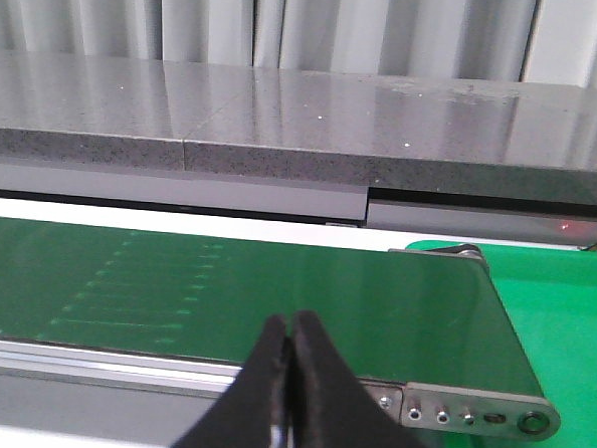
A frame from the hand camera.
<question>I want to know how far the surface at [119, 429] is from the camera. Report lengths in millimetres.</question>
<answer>317 mm</answer>
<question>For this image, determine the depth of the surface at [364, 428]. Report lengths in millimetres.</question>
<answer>67 mm</answer>
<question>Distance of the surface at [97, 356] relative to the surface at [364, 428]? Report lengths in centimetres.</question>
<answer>25.8 cm</answer>
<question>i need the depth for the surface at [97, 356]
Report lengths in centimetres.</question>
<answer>28.8 cm</answer>
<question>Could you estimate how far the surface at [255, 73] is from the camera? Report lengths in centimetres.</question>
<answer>105.7 cm</answer>
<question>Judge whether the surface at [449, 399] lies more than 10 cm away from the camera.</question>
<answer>Yep</answer>
